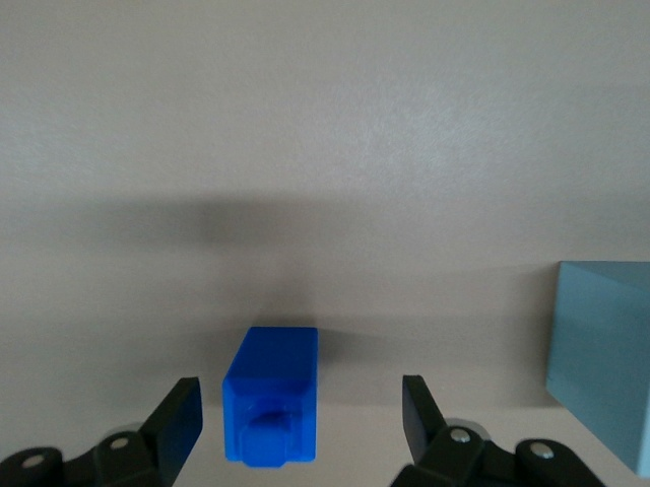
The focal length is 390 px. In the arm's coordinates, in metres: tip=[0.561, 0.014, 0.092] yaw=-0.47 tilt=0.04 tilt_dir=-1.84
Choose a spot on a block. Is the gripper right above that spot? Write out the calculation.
Block: pixel (599, 359)
Going straight down, the gripper lands at: (313, 302)
Error right in the picture ≈ 0.156 m
Error up in the picture ≈ -0.022 m
Picture right, in the arm's axes = (cos(yaw), sin(yaw)) = (cos(-0.47), sin(-0.47)) = (0.892, -0.453)
Picture up, in the arm's axes = (-sin(yaw), cos(yaw)) = (0.453, 0.892)
Move = error right · picture right + error up · picture up = 0.156 · (0.892, -0.453) + (-0.022) · (0.453, 0.892) = (0.129, -0.090) m
New position = tip + move = (0.561, 0.014) + (0.129, -0.090) = (0.690, -0.076) m
Distance to move = √(0.129² + (-0.090)²) = 0.157 m
Lined up (within 0.02 m)? 0.157 ≥ 0.02, so no
